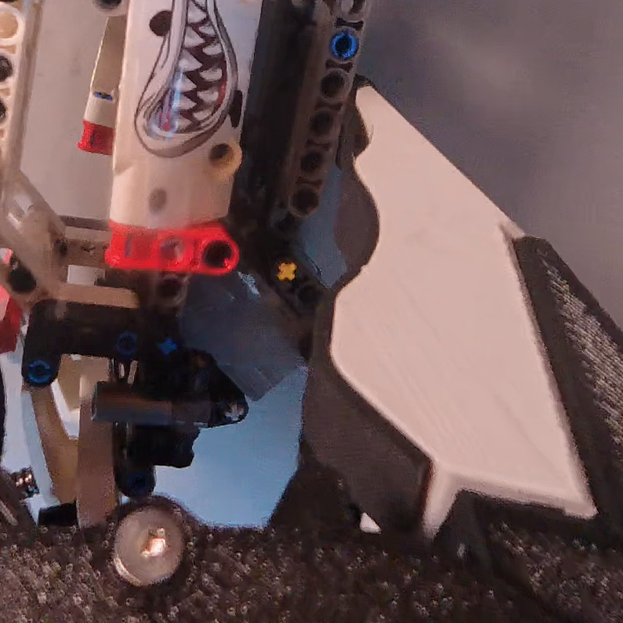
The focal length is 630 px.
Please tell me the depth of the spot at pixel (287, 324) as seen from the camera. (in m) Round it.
about 0.15 metres

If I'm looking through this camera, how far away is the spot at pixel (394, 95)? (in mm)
about 179 millimetres

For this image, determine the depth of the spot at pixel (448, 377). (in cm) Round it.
about 8 centimetres

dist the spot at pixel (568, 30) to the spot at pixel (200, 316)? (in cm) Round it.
about 13 centimetres

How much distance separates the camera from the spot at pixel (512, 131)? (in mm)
about 187 millimetres

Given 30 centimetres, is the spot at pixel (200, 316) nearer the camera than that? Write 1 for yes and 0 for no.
1

